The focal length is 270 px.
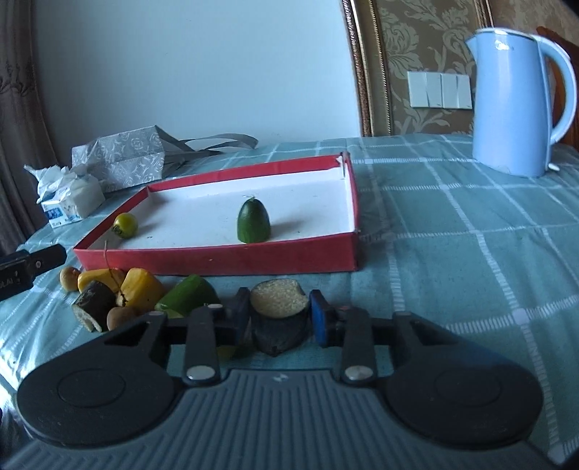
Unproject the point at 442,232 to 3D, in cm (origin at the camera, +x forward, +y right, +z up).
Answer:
(21.8, 15.2, -0.2)

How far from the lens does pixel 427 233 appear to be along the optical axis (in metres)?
0.222

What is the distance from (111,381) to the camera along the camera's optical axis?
0.152 feet

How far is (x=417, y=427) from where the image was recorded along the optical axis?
3.6 centimetres

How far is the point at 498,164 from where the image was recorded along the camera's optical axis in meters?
0.308

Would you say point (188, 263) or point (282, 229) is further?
point (282, 229)

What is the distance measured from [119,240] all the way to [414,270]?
0.346 meters

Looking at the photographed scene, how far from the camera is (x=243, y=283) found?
0.692 feet

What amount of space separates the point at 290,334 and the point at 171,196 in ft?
1.135

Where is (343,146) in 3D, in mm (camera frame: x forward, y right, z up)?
(499, 126, 163)

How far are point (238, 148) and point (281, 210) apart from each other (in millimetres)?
368

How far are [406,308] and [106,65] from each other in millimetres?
1075

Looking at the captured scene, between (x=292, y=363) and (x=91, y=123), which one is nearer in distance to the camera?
(x=292, y=363)

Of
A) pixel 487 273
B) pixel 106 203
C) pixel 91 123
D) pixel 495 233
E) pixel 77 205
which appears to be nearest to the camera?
pixel 487 273

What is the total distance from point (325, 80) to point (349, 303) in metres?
0.640

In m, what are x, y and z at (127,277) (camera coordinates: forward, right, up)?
(0.207, -0.132, -0.042)

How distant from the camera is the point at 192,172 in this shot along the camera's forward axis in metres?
0.527

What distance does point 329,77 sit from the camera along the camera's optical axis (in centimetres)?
62.2

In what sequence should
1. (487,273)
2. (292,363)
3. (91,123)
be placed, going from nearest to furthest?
(292,363), (487,273), (91,123)

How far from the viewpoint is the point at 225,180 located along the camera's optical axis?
380mm

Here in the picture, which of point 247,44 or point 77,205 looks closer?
point 77,205

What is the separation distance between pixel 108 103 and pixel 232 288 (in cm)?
93.9

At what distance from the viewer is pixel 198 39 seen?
0.613 meters
